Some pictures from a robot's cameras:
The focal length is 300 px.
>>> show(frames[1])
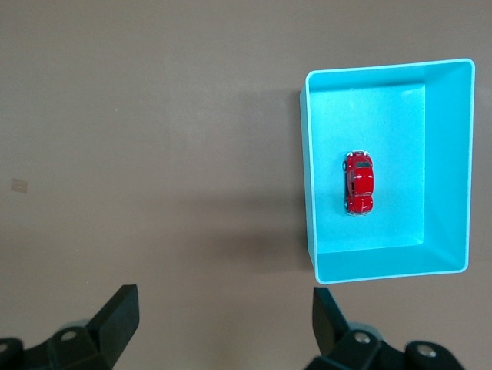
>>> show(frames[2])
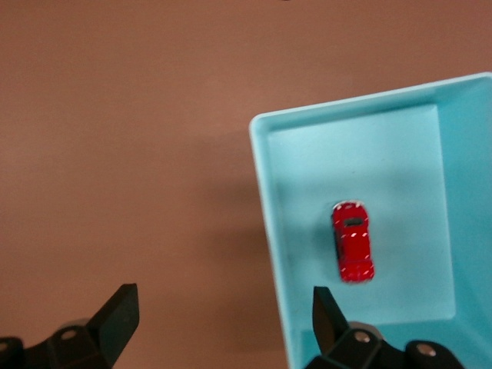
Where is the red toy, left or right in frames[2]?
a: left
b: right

b

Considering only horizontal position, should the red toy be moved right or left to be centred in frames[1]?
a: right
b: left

b

